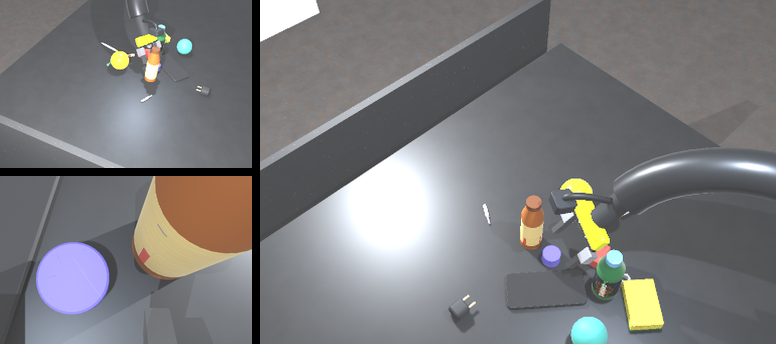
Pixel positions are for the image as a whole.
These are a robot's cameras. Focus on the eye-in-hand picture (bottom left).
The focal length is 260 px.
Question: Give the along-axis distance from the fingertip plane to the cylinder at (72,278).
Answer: 1.8 centimeters more.

